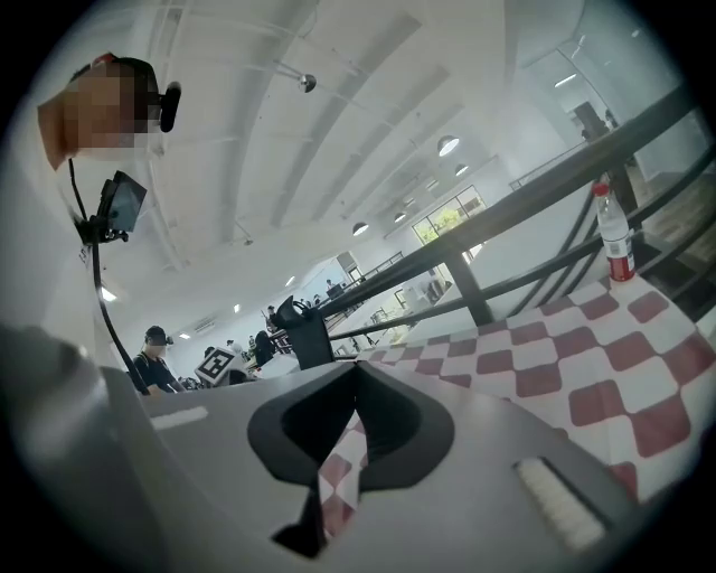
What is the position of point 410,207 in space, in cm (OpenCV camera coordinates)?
(230.1, -335.6, 690.6)

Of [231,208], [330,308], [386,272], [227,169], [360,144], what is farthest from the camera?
[360,144]

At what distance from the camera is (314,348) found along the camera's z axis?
1009 millimetres

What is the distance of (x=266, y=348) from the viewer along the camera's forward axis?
2514 millimetres

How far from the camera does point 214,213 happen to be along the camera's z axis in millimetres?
3009

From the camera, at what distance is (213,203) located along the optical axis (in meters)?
2.774

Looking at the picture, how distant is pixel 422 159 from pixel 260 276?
22.894 ft

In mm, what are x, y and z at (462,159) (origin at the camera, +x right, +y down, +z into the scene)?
(3837, -4553, 4781)

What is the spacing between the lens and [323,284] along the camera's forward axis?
6.414 meters

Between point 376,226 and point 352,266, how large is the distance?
2.026 metres

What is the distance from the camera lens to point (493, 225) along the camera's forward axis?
1.339 ft

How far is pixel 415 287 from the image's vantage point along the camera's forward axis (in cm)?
814.6

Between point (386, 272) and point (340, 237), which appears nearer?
point (386, 272)

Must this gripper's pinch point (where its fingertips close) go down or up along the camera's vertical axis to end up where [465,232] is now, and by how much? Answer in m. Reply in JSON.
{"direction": "up", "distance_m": 0.215}

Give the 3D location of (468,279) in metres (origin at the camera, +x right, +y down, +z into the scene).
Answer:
(0.385, -0.016, 0.529)

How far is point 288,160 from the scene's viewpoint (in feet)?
10.502

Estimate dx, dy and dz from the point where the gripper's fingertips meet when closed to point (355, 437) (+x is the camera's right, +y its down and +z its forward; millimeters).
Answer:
(0, 353, 252)

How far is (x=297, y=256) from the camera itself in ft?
18.463

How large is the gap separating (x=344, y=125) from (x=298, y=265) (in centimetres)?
431.4

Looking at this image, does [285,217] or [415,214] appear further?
[415,214]

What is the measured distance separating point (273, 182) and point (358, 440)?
15.737ft

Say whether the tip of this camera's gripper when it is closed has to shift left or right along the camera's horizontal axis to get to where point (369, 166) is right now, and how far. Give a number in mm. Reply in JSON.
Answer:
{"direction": "right", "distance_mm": 367}

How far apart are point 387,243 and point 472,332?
6571 millimetres

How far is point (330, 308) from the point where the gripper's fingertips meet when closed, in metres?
0.916

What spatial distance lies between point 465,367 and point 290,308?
961 millimetres

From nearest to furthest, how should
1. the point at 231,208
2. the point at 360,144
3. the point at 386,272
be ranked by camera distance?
1. the point at 386,272
2. the point at 231,208
3. the point at 360,144

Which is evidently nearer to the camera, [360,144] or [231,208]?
[231,208]
